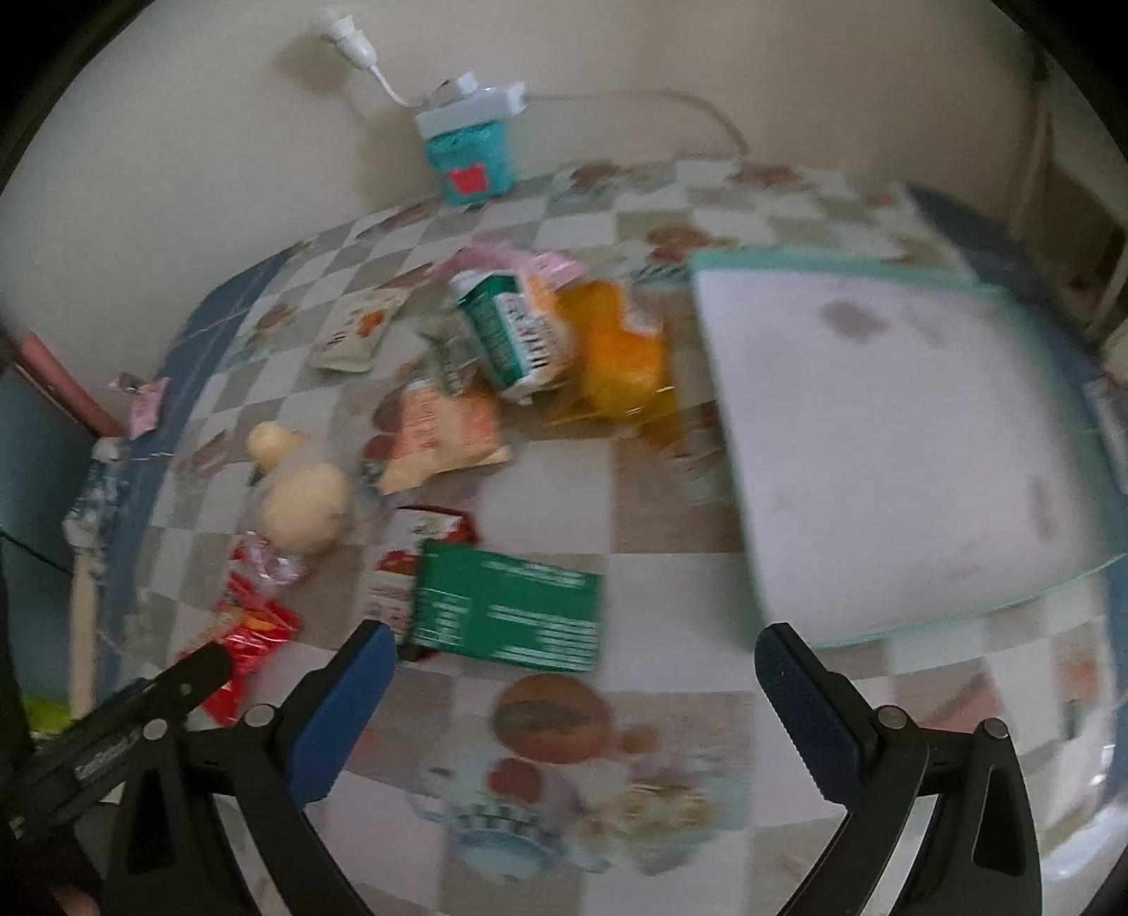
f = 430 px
- In the camera image, is the green packet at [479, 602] up or down from the small pink snack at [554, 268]?
A) down
B) up
- A)
- relative to the camera, is the green packet farther or closer than the small pink snack?
A) closer
B) farther
- A)
